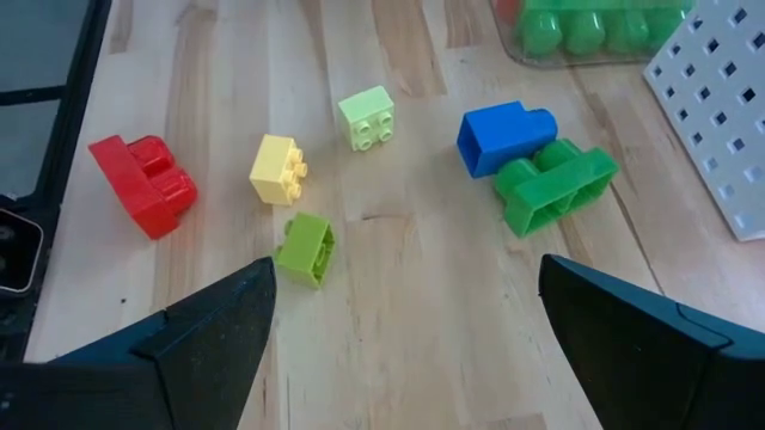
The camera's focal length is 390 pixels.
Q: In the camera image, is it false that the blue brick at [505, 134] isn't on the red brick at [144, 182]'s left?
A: No
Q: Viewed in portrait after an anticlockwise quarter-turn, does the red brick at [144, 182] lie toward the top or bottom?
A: Bottom
